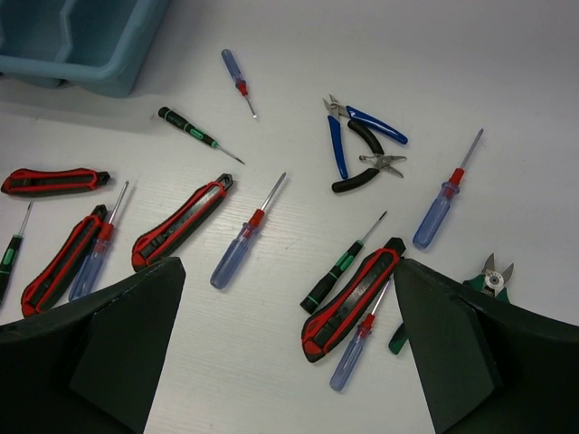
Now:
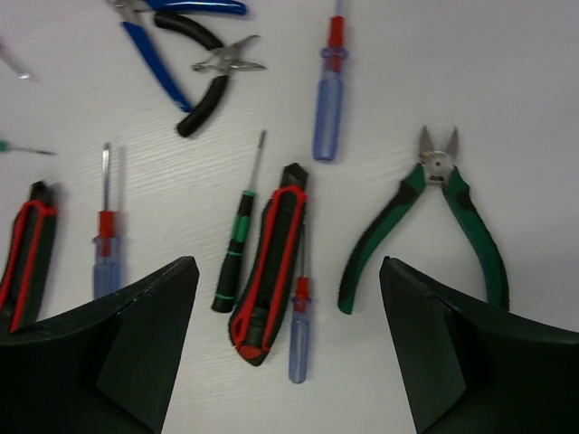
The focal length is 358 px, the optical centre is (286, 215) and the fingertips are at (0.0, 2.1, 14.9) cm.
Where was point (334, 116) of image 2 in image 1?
[435, 223]
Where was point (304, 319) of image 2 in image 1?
[360, 343]
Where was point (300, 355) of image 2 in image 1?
[345, 370]
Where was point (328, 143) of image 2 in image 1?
[427, 236]
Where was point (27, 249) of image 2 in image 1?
[196, 208]
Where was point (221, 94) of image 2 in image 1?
[369, 179]
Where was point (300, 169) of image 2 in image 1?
[402, 243]
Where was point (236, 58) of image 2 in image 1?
[388, 164]
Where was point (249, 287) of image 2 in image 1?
[333, 302]
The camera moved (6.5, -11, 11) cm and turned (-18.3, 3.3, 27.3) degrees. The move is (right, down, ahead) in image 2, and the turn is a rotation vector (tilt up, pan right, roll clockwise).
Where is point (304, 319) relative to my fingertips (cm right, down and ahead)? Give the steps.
Match in image 1: (360, 343)
Lens distortion: small
Without the rotation = (360, 343) rotated by (18.3, -3.3, -27.3) degrees = (358, 187)
Disparity in y = 187 - 319 = -132 px
Pixels from centre = 187 - 215 = -28 px
Depth = (focal length * move down - pixels from centre * move ahead) / disparity = (358 * (-11) - (-28) * 11) / (-132) = (-3938 - (-308)) / (-132) = -3630 / (-132) = 27.5 cm
Right of the camera = (x - centre x) * depth / focal length = (304 - 286) * 27.5 / 358 = 1.4 cm
Down from the camera = (y - centre y) * depth / focal length = (319 - 215) * 27.5 / 358 = 8.0 cm
From the fingertips = (right, down, depth) - fingertips = (1.4, 8.0, 27.5) - (0.0, 2.1, 14.9) = (1.4, 5.9, 12.6) cm
Would closing now pinch that exact spot? no
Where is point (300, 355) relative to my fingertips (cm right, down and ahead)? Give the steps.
Match in image 1: (345, 370)
Lens distortion: small
Without the rotation = (345, 370) rotated by (18.3, -3.3, -27.3) degrees = (355, 215)
Disparity in y = 215 - 355 = -140 px
Pixels from centre = 215 - 215 = 0 px
Depth = (focal length * move down - pixels from centre * move ahead) / disparity = (358 * (-11) - 0 * 11) / (-140) = (-3938 - 0) / (-140) = -3938 / (-140) = 28.1 cm
Right of the camera = (x - centre x) * depth / focal length = (300 - 286) * 28.1 / 358 = 1.1 cm
Down from the camera = (y - centre y) * depth / focal length = (355 - 215) * 28.1 / 358 = 11.0 cm
From the fingertips = (right, down, depth) - fingertips = (1.1, 11.0, 28.1) - (0.0, 2.1, 14.9) = (1.1, 8.9, 13.2) cm
Would closing now pinch that exact spot? no
